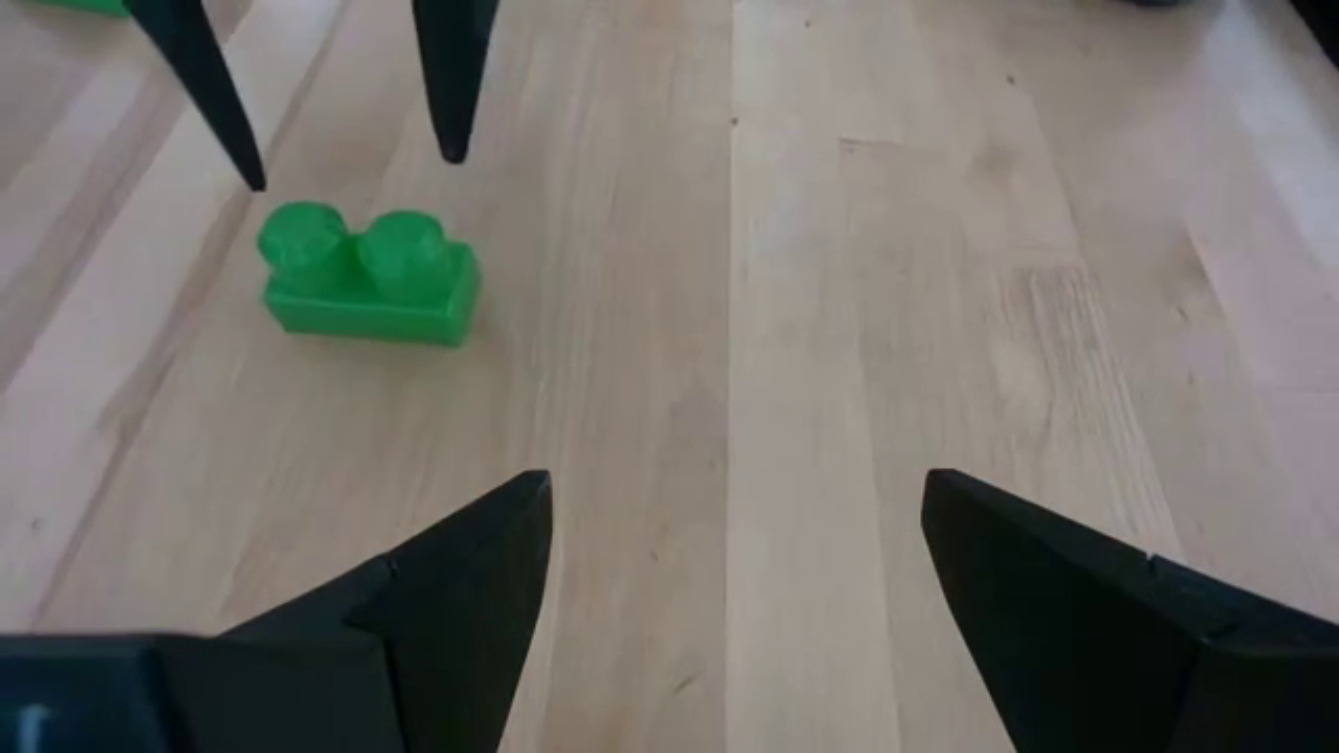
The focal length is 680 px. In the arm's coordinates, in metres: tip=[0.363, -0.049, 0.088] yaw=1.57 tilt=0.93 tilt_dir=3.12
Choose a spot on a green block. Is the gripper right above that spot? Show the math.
Green block: pixel (383, 283)
Going straight down, the gripper lands at: (700, 628)
Error right in the image ≈ -0.100 m
Error up in the image ≈ 0.095 m
Image right, in the arm's axes = (cos(yaw), sin(yaw)) = (cos(1.57), sin(1.57)) = (0.001, 1.000)
Image up, in the arm's axes = (-sin(yaw), cos(yaw)) = (-1.000, 0.001)
Move = error right × image right + error up × image up = -0.100 × (0.001, 1.000) + 0.095 × (-1.000, 0.001) = (-0.095, -0.100) m
Target = tip + move = (0.363, -0.049) + (-0.095, -0.100) = (0.268, -0.149) m
Length of the move = √((-0.095)² + (-0.100)²) = 0.138 m
Lined up (within 0.02 m)? 0.138 ≥ 0.02, so no
